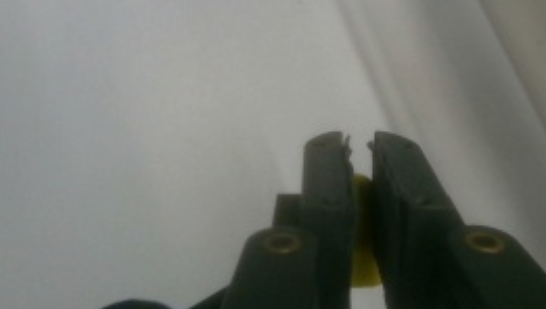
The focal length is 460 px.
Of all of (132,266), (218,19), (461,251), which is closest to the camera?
(461,251)

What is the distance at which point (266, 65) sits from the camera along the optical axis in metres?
0.17

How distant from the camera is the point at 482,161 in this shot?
16.4 centimetres

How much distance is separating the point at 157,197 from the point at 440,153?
10.2 centimetres

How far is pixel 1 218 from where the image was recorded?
0.511 ft

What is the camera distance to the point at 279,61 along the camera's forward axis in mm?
173

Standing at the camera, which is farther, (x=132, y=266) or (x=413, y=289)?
(x=132, y=266)

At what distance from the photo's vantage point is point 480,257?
0.211 feet

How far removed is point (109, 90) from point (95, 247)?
5.5 cm

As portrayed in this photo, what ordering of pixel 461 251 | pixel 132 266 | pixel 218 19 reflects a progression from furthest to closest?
pixel 218 19, pixel 132 266, pixel 461 251

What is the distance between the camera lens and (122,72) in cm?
17.1

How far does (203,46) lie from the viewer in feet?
0.57

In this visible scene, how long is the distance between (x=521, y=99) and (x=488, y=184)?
40 mm

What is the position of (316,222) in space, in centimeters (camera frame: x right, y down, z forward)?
(0.8, 1.1, 7.7)

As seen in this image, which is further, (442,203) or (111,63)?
(111,63)

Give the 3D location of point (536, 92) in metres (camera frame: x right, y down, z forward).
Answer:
(0.106, -0.025, 0.172)

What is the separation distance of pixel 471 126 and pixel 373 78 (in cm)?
4.2

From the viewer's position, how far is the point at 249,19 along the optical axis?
0.584 ft

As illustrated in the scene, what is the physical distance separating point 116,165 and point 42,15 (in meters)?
0.07

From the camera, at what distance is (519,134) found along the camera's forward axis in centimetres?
16.7

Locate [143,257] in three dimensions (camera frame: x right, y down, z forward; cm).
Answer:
(-4.1, 3.3, 15.3)

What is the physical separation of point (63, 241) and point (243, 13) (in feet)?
0.34

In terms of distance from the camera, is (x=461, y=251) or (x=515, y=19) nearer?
(x=461, y=251)
